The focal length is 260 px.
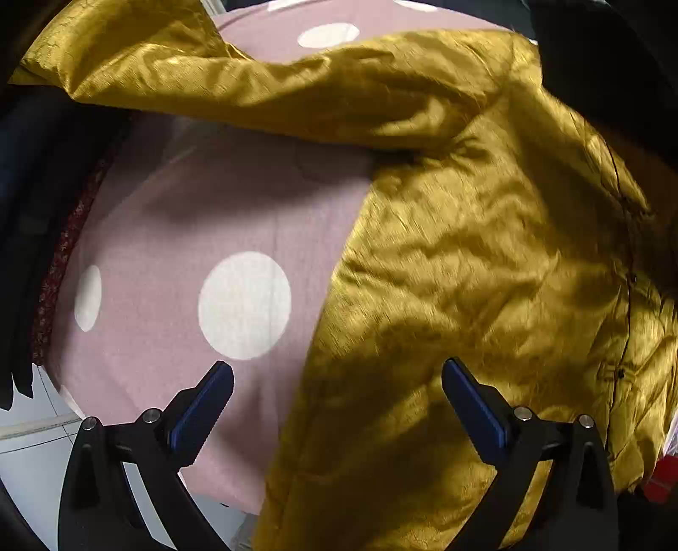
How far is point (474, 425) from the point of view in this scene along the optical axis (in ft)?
0.247
